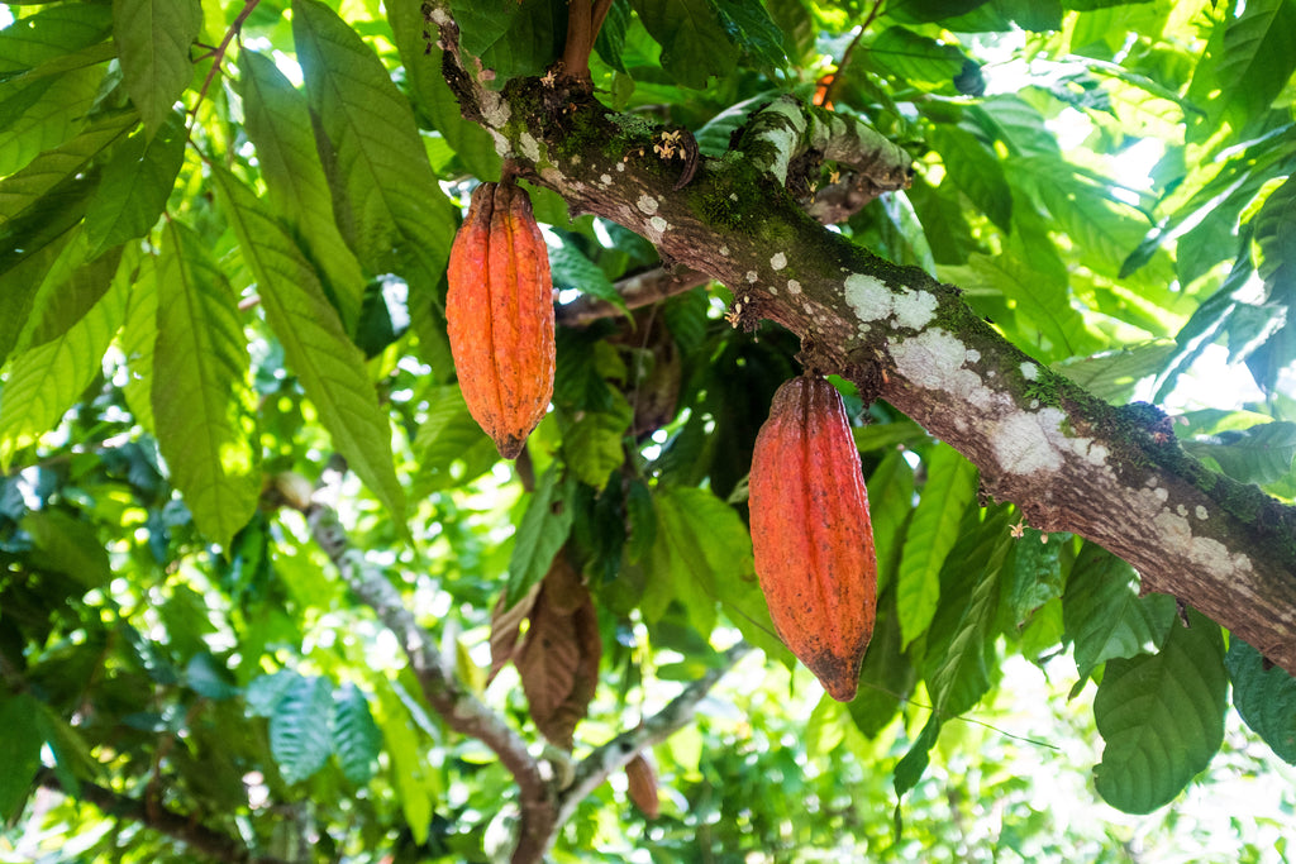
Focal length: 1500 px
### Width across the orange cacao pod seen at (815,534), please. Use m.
Roughly 0.062 m

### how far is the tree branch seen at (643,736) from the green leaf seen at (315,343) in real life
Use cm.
Roughly 91.6 cm

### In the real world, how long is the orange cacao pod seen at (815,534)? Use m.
Roughly 0.169 m

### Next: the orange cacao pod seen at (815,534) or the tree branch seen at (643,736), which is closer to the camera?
The orange cacao pod

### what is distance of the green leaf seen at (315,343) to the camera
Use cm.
Roughly 99.7 cm

